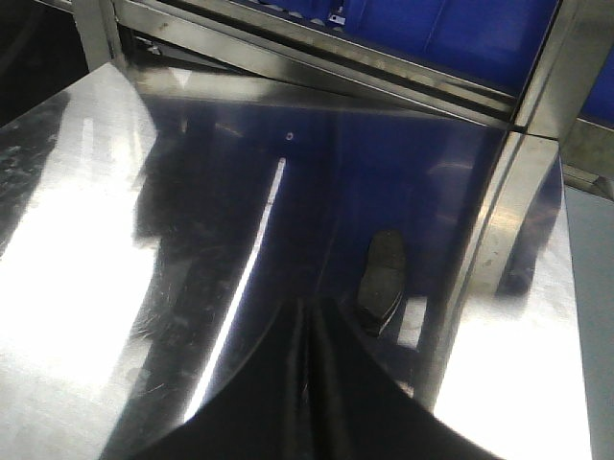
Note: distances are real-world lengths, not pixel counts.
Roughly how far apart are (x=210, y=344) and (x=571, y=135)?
551 millimetres

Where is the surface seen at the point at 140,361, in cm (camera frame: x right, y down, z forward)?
(-11.1, 10.0, 32.1)

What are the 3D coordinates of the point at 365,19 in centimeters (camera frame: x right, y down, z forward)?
(8.2, -27.5, 67.2)

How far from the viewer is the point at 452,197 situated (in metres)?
0.502

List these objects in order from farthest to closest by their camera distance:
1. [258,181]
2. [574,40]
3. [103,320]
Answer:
[574,40], [258,181], [103,320]

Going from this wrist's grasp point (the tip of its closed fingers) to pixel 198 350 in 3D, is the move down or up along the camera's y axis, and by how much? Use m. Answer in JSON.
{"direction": "down", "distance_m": 0.063}

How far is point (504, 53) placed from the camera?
0.641m

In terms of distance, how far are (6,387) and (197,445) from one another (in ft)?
1.051

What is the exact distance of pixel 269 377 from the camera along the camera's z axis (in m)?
0.082

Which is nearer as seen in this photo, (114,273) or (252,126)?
(114,273)

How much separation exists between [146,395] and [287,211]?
0.203 meters

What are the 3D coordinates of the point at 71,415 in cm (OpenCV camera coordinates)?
(-14.8, 12.7, 30.1)

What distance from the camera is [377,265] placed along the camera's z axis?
39.2 centimetres

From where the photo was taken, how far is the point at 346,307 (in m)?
0.367

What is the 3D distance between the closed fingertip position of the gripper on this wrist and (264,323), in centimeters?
23.5

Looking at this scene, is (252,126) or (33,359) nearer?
(33,359)

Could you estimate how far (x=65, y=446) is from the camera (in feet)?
0.946

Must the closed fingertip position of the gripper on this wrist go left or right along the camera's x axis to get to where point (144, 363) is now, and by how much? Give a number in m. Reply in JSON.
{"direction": "left", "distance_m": 0.108}

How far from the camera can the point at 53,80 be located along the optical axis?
1.096m

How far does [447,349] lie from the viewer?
1.156ft

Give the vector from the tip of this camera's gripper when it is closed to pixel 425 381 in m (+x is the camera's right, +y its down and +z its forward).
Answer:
(0.082, 0.086, 0.208)

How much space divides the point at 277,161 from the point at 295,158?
0.021 meters

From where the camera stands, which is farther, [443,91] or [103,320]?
[443,91]

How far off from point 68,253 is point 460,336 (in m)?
0.320

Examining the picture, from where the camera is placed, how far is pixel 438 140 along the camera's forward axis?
1.909 ft

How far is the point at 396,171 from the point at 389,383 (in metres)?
0.472

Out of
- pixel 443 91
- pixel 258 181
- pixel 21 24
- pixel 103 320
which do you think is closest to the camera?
pixel 103 320
